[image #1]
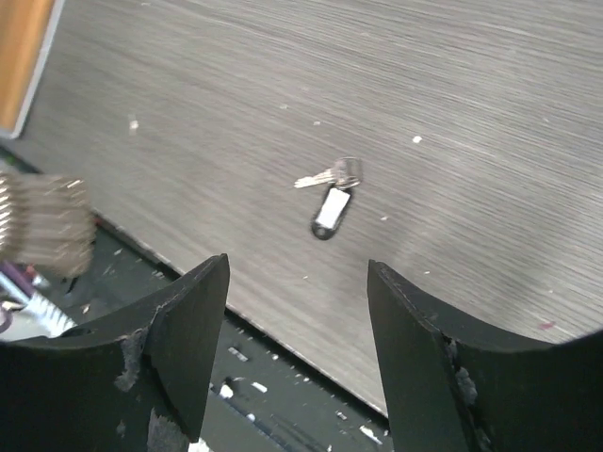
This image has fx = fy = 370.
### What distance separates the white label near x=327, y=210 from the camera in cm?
28.9

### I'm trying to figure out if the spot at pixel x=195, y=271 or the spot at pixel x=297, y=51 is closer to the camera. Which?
spot at pixel x=195, y=271

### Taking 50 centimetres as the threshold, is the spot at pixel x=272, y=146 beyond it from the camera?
No

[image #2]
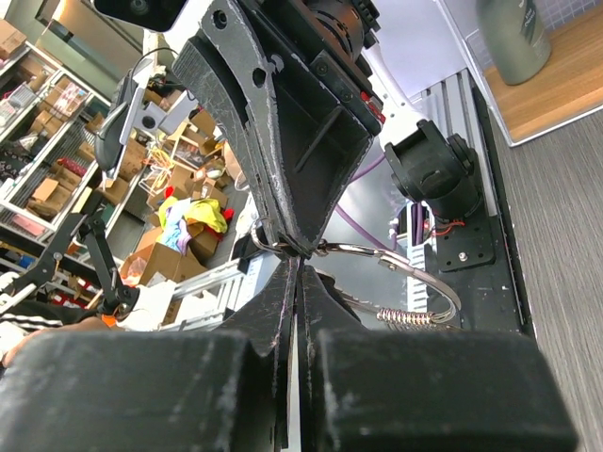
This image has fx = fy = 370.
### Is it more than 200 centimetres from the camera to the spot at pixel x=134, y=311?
No

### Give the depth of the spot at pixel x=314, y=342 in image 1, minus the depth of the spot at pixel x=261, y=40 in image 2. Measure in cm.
11.7

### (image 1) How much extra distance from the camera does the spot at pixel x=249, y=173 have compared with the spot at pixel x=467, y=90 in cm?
6.0

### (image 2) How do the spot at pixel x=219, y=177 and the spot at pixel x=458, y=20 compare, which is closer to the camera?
spot at pixel x=458, y=20

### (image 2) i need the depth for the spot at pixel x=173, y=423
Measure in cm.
3.0

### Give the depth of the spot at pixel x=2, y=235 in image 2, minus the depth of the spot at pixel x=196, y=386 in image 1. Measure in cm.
272.6

